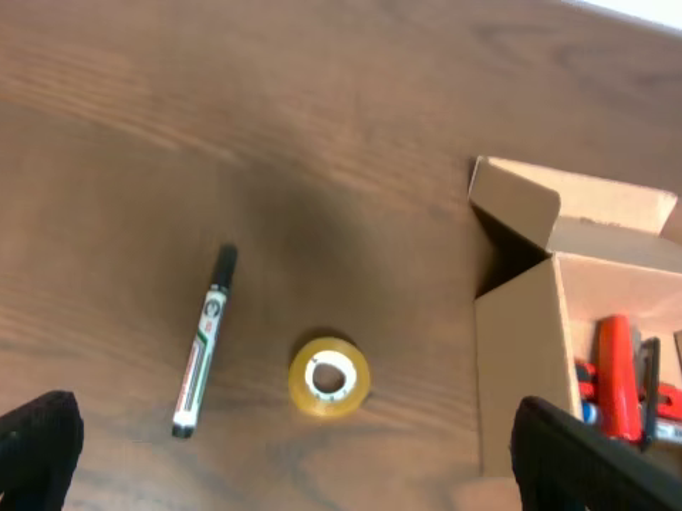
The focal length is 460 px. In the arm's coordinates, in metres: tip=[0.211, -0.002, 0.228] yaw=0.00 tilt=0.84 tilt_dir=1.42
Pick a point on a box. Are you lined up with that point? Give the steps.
Box: at (611, 270)
Where the gripper would land, going straight down: (231, 431)
Offset right in the picture ≈ 0.244 m
Offset up in the picture ≈ 0.103 m
Picture right, in the arm's axes = (cos(yaw), sin(yaw)) = (cos(0.00), sin(0.00)) = (1.000, 0.000)
Picture up, in the arm's axes = (-sin(yaw), cos(yaw)) = (0.000, 1.000)
Move = offset right · picture right + offset up · picture up = 0.244 · (1.000, 0.000) + 0.103 · (0.000, 1.000) = (0.244, 0.103) m
Goal = tip + move = (0.211, -0.002) + (0.244, 0.103) = (0.455, 0.101) m
Distance to move = √(0.244² + 0.103²) = 0.265 m
Lined up (within 0.02 m)? 0.265 ≥ 0.02, so no
